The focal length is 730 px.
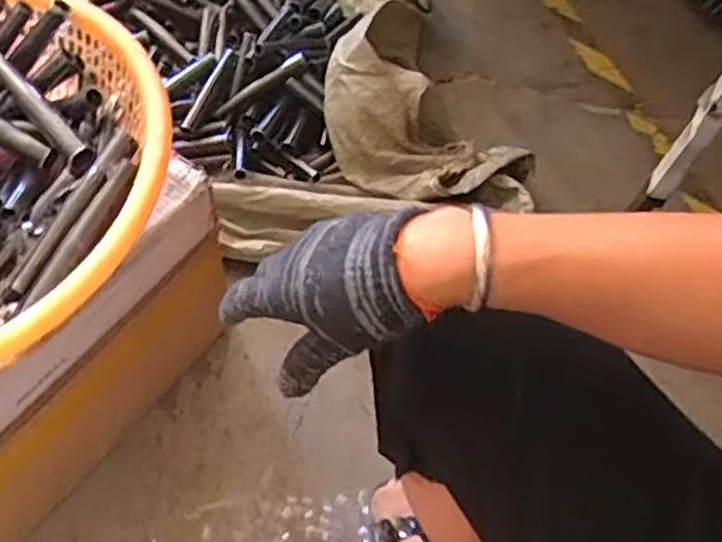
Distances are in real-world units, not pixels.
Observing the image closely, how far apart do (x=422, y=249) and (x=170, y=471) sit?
0.541 metres

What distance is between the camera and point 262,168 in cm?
102.8

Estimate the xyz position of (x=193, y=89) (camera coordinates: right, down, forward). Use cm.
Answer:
(-24.0, -26.0, 100.7)

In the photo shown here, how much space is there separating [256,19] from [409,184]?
0.398 meters

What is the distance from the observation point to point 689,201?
42.51 inches

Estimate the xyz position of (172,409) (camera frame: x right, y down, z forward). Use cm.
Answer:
(-22.4, 16.1, 85.2)

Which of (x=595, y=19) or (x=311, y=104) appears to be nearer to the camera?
(x=311, y=104)

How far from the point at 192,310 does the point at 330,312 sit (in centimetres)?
39.3

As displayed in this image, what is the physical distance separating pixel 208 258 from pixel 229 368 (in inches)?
7.03

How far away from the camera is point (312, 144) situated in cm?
103.3

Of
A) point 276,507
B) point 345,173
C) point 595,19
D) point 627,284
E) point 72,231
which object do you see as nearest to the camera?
point 627,284

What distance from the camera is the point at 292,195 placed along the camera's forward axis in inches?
37.59

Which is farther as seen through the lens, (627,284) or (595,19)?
(595,19)

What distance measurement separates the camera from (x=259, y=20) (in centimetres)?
112.6

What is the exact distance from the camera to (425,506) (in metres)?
0.585

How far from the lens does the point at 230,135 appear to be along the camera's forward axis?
3.292 feet

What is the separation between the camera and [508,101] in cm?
117.6

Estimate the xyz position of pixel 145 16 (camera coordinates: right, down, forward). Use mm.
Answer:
(-333, -392, 1067)

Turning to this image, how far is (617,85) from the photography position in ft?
4.082

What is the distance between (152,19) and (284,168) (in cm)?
32.0

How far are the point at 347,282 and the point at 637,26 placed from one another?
3.654ft

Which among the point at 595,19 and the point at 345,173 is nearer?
the point at 345,173

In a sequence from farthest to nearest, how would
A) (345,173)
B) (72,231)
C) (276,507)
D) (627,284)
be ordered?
(345,173) → (276,507) → (72,231) → (627,284)
